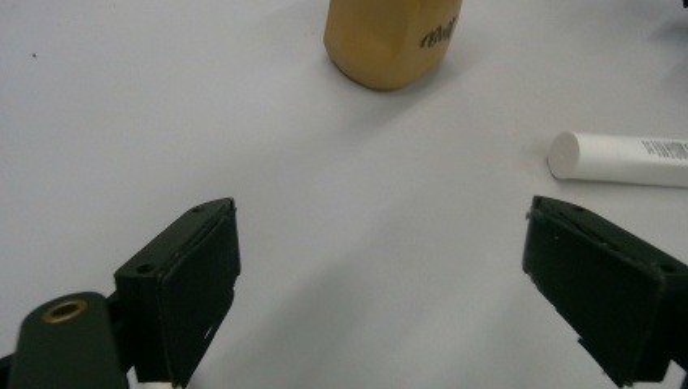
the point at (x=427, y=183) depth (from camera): 0.18 meters
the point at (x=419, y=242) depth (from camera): 0.16 meters
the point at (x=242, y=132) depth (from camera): 0.19 meters
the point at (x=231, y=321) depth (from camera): 0.14 meters
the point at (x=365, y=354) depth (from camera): 0.13 meters
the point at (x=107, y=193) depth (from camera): 0.17 meters
